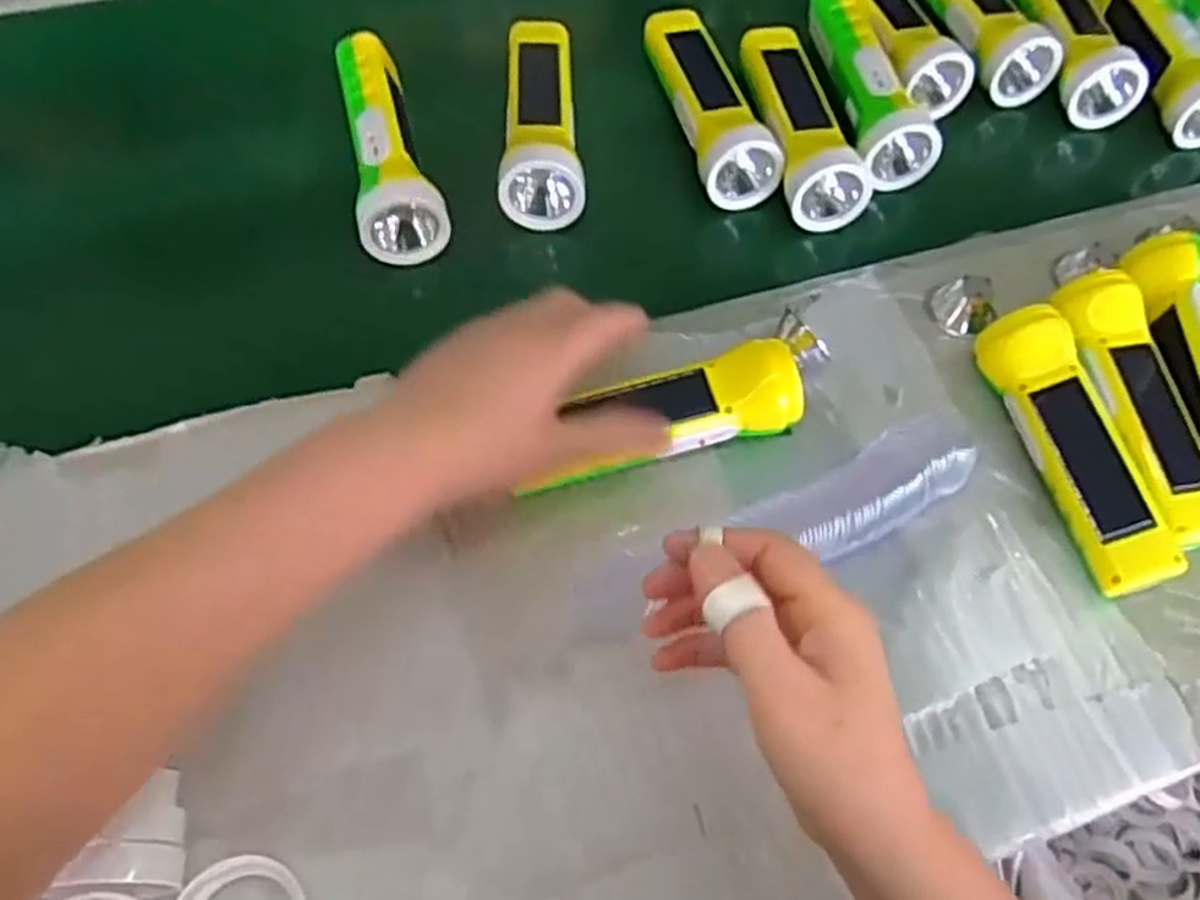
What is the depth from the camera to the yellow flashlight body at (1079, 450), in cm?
46.4
